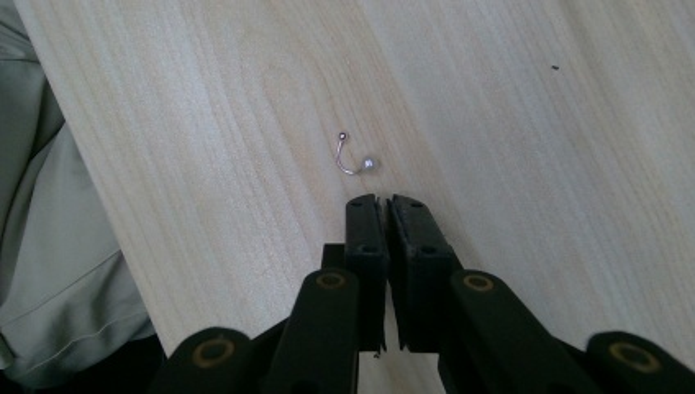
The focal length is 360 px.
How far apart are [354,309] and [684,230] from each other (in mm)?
109

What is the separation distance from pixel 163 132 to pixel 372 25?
76mm

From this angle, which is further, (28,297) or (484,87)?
(28,297)

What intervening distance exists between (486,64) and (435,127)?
25 millimetres

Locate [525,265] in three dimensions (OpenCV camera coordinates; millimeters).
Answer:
(55, 21, 109)

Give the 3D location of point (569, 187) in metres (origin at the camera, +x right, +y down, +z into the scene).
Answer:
(0.068, -0.003, 0.108)

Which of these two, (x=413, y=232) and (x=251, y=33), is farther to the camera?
(x=251, y=33)

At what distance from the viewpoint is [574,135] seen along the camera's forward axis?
10.8 centimetres

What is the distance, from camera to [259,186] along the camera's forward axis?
0.115 metres

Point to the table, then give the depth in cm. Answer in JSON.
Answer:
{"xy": [507, 105], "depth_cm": 10.9}

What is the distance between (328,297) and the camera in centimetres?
6.4

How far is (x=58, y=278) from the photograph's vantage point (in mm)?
191

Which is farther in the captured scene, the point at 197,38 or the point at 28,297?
the point at 28,297

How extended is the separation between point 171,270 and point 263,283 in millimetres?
31

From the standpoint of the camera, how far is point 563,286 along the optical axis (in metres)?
0.108

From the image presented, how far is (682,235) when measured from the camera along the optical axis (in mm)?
106

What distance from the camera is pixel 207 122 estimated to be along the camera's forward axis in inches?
4.57

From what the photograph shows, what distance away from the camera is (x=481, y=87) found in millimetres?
110
